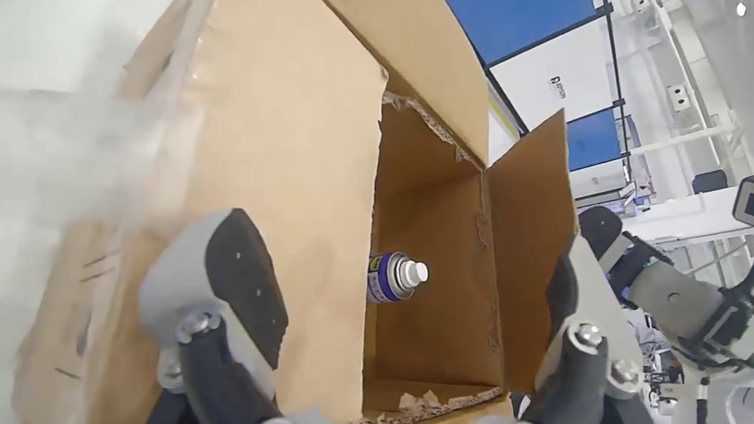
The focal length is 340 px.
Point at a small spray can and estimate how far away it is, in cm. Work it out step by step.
Position in the image: (393, 277)
Edge pixels: (397, 252), (397, 300)
Size in pixels = 300 - 252 = 48 px
Actual size ≈ 4.2 cm
Depth = focal length · actual size / size in pixels = 340 · 4.2 / 48 = 29.8 cm
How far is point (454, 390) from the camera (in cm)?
31.5
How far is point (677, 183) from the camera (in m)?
5.366
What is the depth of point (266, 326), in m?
0.107
